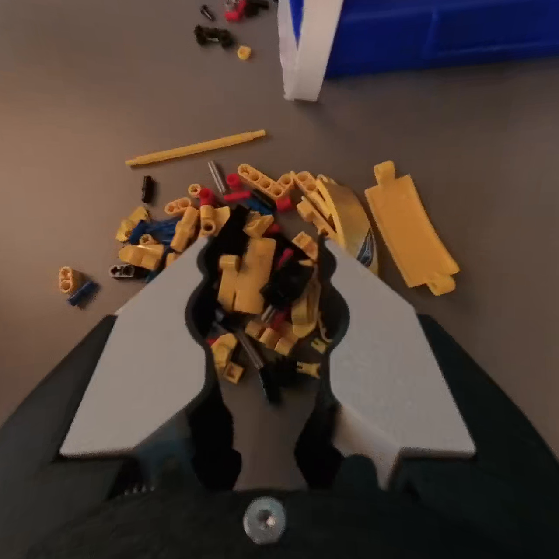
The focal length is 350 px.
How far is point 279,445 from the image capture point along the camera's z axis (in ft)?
0.52

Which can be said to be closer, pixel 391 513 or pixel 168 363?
pixel 391 513

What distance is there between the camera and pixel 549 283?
16.4 centimetres

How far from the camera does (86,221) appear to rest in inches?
8.23

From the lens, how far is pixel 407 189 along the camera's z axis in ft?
0.59

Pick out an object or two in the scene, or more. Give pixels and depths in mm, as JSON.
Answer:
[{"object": "long thin yellow axle", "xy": [195, 148], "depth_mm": 209}, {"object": "blue bin", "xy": [488, 16], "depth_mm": 160}, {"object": "curved yellow panel", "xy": [411, 229], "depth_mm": 175}]

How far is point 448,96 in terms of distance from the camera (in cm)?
20.1

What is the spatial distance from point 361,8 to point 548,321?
165 mm

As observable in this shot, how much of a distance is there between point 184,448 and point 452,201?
0.17 meters

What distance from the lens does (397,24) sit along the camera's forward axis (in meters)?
0.16

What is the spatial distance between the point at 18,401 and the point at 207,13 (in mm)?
270

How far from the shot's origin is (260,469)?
15.7cm

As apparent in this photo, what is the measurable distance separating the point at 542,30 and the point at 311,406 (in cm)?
20.3

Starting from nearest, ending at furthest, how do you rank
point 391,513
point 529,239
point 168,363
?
point 391,513 → point 168,363 → point 529,239

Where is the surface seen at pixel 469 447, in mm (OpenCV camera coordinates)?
(34, 30, 63)

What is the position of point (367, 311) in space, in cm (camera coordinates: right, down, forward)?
(2.4, 0.9, 9.5)

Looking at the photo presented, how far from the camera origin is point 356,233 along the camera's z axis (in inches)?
6.59
